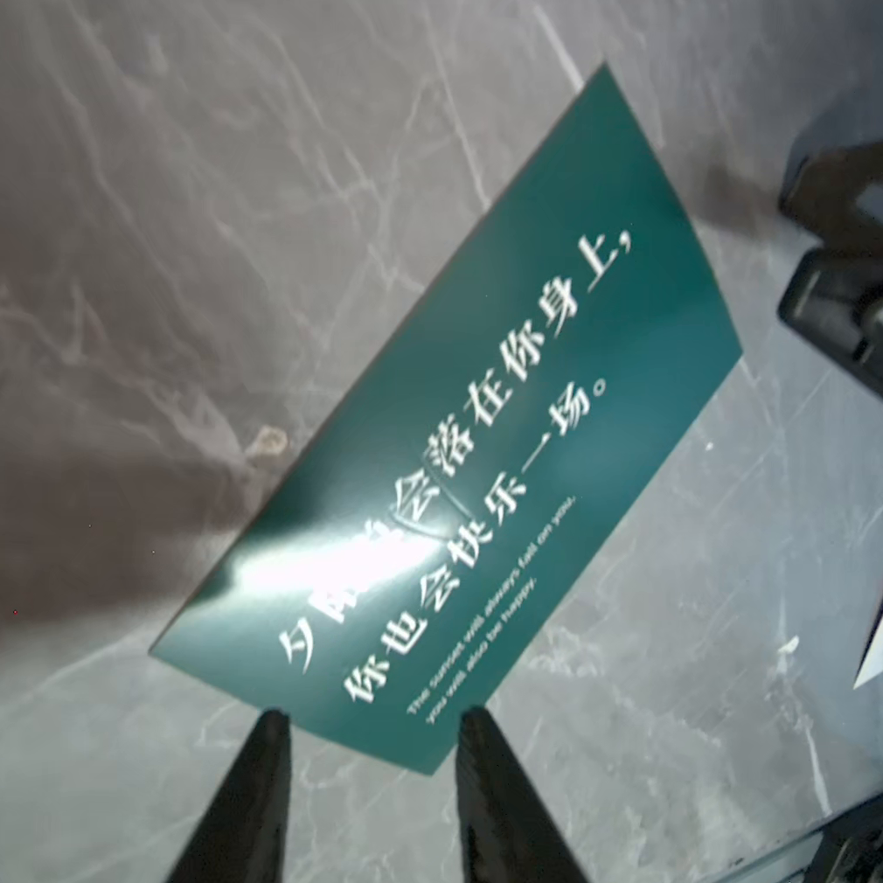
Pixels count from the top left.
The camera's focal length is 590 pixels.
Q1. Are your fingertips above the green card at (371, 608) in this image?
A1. no

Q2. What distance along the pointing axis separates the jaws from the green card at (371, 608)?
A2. around 39 millimetres

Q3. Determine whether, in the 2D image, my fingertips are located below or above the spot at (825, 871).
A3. above

